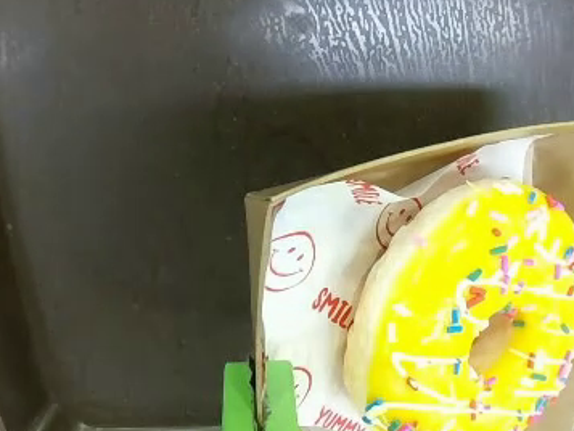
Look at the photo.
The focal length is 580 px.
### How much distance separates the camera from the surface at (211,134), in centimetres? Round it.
21 centimetres

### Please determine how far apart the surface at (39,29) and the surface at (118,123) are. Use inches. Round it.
2 inches

